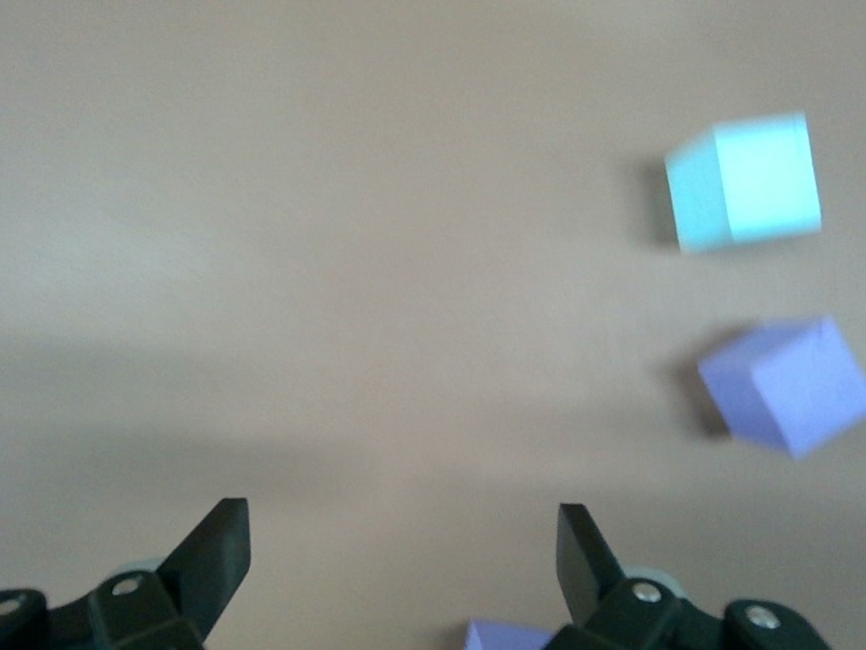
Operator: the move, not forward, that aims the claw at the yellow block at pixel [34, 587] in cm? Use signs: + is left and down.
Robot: not in this picture
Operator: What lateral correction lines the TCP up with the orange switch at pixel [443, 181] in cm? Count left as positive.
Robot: no orange switch in view
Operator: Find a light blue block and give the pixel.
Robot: [744, 180]
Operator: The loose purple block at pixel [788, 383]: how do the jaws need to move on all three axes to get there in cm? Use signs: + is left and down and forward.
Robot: -22, -2, 14
